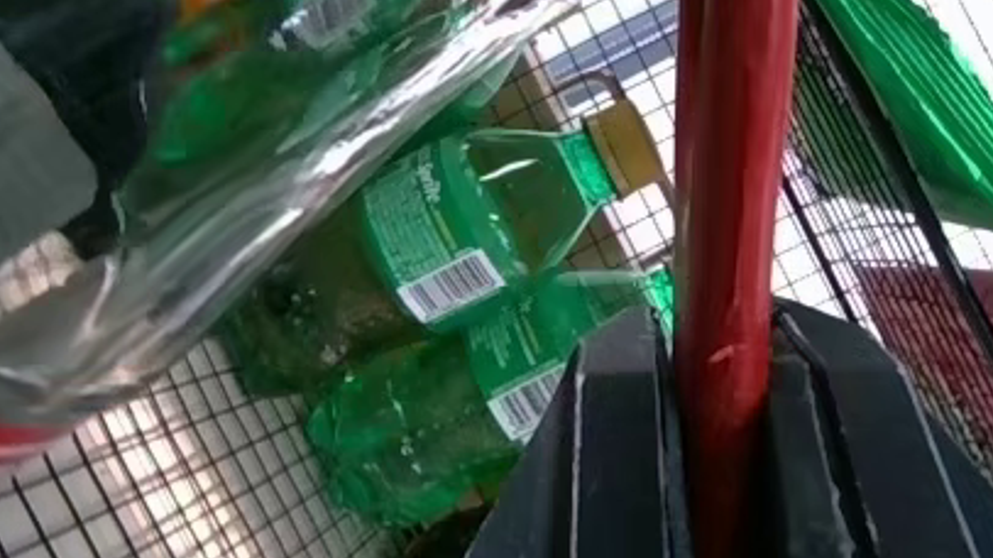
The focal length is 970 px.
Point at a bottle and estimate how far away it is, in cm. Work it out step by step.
Location: (465, 216)
Edges: (231, 343), (647, 135)
Apparent size = √((647 − 231)² + (343 − 135)²) = 465 px
True size ≈ 15.6 cm
Distance = focal length × true size ÷ apparent size = 970 × 15.6 ÷ 465 = 32.5 cm
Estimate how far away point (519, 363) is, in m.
0.33
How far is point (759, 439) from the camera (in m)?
0.07
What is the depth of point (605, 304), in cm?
33.6
